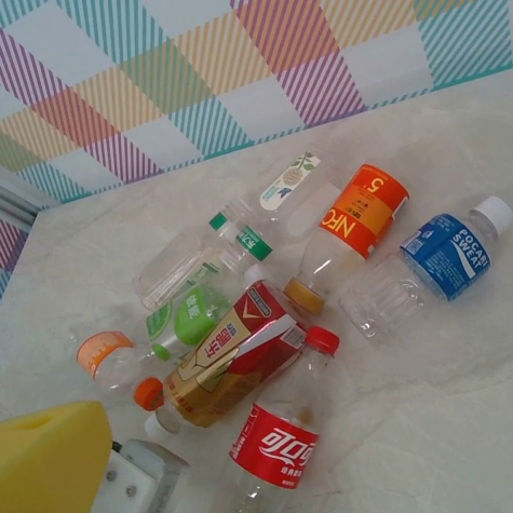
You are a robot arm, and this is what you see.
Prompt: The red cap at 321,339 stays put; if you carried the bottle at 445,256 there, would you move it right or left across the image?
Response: left

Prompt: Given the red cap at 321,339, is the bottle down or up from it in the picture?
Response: up

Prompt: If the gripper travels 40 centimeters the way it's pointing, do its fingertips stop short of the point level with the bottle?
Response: no

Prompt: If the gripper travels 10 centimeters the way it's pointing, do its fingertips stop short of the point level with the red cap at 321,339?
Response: yes

